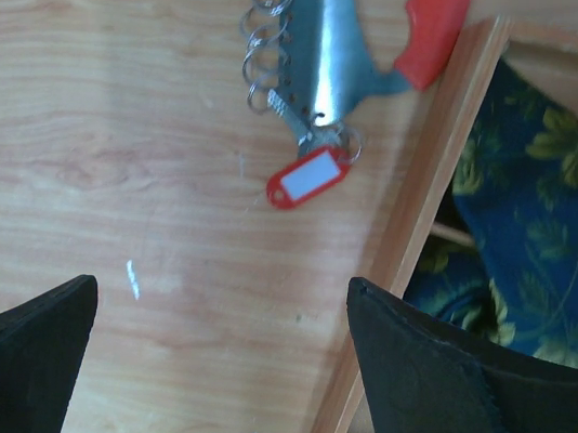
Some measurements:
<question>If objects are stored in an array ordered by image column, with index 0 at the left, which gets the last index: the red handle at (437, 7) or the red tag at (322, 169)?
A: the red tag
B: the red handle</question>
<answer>B: the red handle</answer>
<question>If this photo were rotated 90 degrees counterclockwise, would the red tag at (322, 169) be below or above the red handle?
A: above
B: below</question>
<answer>B: below</answer>
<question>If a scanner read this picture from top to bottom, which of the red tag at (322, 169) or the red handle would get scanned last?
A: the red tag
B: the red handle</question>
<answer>A: the red tag</answer>
